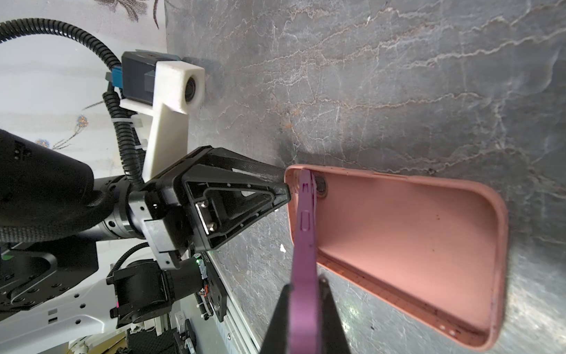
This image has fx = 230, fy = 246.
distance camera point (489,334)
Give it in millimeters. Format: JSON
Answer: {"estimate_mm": 104}
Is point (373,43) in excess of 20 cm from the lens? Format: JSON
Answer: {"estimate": false}
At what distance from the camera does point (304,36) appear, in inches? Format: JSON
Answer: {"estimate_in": 7.0}
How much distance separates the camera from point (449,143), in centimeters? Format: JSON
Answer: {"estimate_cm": 10.7}
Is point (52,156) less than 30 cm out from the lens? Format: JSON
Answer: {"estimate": true}
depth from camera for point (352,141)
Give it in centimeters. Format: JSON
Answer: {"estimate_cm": 15.6}
